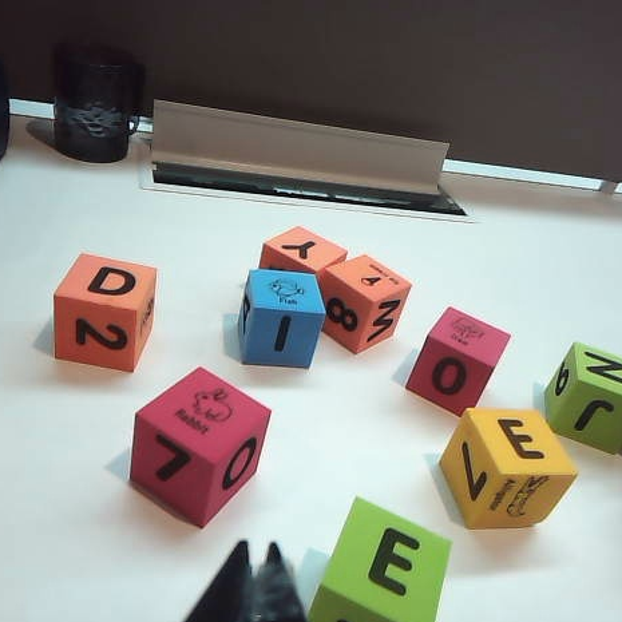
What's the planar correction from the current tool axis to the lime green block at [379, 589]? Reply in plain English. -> The move is 3.5 centimetres to the right and 14.2 centimetres down.
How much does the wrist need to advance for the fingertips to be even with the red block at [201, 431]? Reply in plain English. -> Something like 17.4 centimetres.
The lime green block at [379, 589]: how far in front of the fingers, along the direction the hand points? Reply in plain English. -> It's 10.5 centimetres.
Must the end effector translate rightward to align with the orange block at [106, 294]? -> nope
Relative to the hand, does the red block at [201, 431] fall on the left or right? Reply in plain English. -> From what I can see, left.
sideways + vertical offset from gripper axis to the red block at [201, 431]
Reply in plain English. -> To line the gripper up with the red block at [201, 431] in its own frame, it should move 4.9 centimetres to the left and 11.5 centimetres down.
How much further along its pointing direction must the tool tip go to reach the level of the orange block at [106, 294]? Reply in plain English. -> 26.9 centimetres.
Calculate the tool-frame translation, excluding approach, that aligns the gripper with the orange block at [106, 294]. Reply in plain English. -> The sideways and vertical offset from the gripper's axis to the orange block at [106, 294] is 12.2 centimetres to the left and 8.7 centimetres down.
